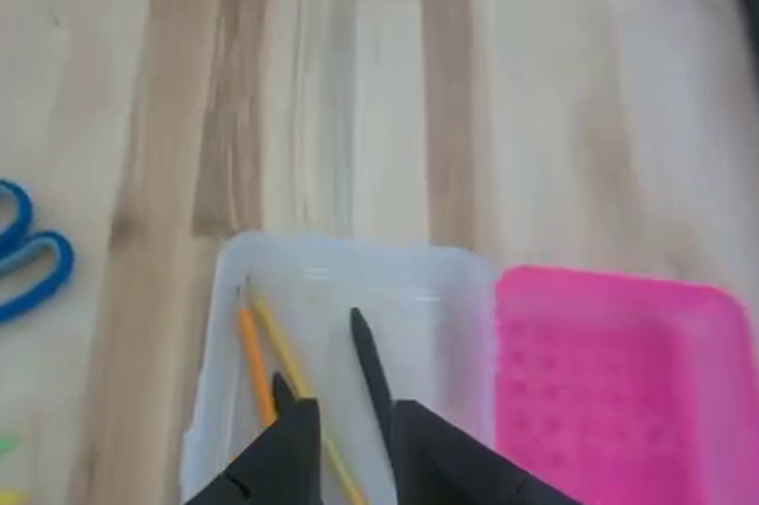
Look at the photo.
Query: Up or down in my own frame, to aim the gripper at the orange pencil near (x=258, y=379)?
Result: down
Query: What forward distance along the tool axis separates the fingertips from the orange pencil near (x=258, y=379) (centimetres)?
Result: about 16.8 centimetres
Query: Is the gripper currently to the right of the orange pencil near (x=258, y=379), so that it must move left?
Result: yes
